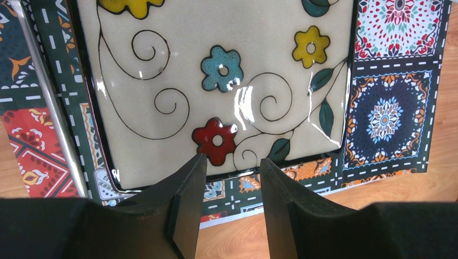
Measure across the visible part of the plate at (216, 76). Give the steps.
Real size ≈ 21.5 cm
Edge pixels: (89, 95), (348, 95)
Size in the image = 348 − 89 = 259 px
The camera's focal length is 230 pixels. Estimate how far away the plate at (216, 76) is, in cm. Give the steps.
Distance from the camera = focal length × real size / size in the image = 230 × 21.5 / 259 = 19.1 cm
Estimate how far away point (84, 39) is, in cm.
15.1
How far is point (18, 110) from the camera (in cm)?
16.0
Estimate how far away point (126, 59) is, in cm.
16.2
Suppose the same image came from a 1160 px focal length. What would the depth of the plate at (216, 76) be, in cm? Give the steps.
Distance from the camera = focal length × real size / size in the image = 1160 × 21.5 / 259 = 96.3 cm
